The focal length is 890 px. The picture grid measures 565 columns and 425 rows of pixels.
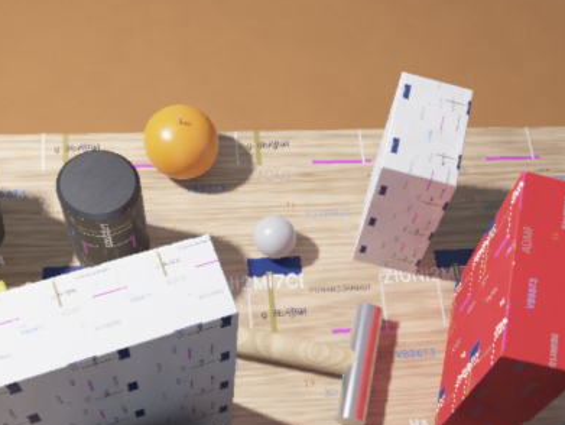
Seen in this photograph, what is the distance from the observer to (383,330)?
2.723 ft

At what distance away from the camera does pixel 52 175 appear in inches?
34.81

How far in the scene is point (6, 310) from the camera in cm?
49.3

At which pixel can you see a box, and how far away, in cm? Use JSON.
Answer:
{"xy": [55, 376], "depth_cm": 48.7}

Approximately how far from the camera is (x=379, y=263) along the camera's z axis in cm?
85.8
